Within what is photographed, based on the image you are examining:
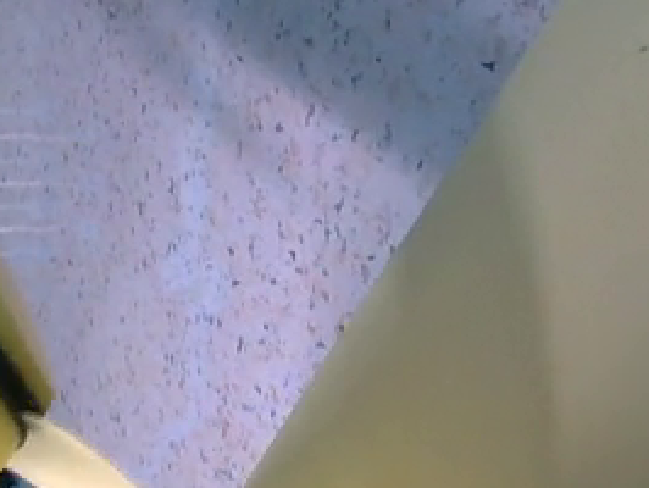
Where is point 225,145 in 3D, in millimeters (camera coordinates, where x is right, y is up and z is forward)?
(-23, 23, 226)

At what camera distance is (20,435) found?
0.11 m

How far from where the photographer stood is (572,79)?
126 millimetres

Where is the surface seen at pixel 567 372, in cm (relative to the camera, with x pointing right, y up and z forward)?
(3.1, -1.7, 12.2)

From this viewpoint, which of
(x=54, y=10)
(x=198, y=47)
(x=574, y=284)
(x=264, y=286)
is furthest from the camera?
(x=54, y=10)

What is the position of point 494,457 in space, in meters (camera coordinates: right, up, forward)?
(0.024, -0.030, 0.132)

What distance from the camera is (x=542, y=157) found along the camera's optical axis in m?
0.13

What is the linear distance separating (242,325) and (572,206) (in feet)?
0.37

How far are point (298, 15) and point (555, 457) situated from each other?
0.351 ft

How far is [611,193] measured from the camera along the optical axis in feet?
0.39

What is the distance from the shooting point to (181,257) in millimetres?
254

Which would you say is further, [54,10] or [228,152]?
[54,10]

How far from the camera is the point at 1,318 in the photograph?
10.6cm

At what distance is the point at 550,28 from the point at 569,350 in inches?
1.73

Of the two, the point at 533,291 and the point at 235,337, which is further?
the point at 235,337

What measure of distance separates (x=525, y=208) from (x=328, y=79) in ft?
0.21

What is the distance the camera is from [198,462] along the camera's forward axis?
0.25 metres

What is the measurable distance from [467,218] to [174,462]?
0.15 meters

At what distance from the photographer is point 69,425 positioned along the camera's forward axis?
0.37m

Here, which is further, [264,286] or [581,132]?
[264,286]

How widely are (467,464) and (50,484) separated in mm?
58

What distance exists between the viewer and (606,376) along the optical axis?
116 mm

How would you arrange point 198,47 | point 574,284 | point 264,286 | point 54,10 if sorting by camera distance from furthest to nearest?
point 54,10, point 198,47, point 264,286, point 574,284
